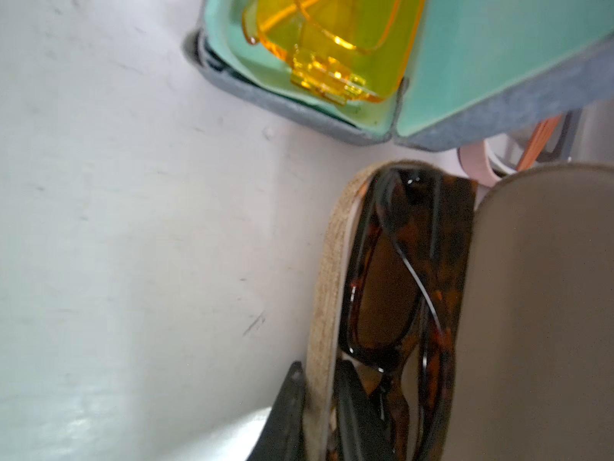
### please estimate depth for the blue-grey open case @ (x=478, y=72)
Maybe 5.2 centimeters.

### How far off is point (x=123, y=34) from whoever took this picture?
I'd estimate 7.1 centimeters.

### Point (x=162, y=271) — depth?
It's about 8.0 centimeters away.

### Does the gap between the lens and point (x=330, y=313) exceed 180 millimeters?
no

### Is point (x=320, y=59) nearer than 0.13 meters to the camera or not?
yes

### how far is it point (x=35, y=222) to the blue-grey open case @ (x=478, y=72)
Roughly 10.9 centimeters in a straight line.

